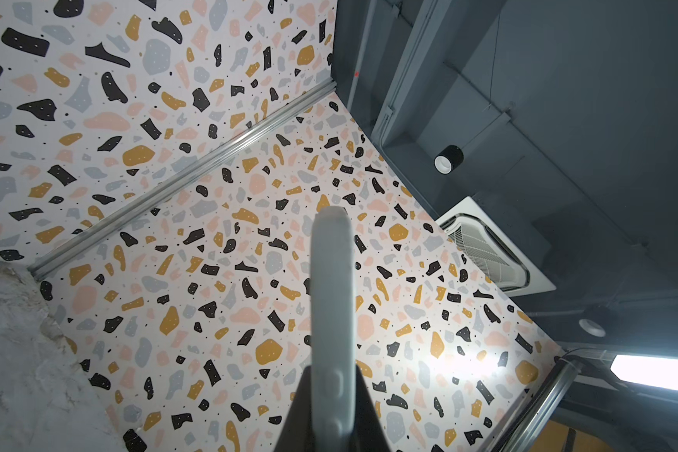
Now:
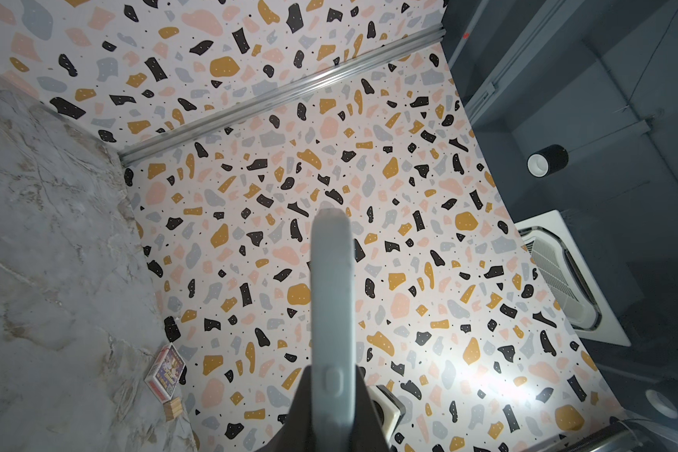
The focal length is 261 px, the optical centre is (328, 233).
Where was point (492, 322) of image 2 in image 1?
[445, 312]
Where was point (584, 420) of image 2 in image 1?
[537, 368]
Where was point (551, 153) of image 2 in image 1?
[450, 152]
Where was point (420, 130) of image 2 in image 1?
[339, 165]
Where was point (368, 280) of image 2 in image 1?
hidden
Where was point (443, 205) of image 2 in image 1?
[376, 224]
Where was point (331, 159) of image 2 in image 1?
[266, 211]
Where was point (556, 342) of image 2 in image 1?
[497, 311]
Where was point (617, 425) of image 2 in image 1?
[560, 362]
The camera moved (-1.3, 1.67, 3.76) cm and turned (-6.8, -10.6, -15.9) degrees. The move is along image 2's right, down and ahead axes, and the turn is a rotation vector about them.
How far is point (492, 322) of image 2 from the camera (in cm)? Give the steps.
Same point in image 1: (445, 312)
Lens distortion: small, but non-square pixels can throw off triangulation
Depth: about 69.0 cm
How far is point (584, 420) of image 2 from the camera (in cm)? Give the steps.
Same point in image 1: (537, 368)
Lens distortion: small, but non-square pixels can throw off triangulation
Depth: about 63.5 cm
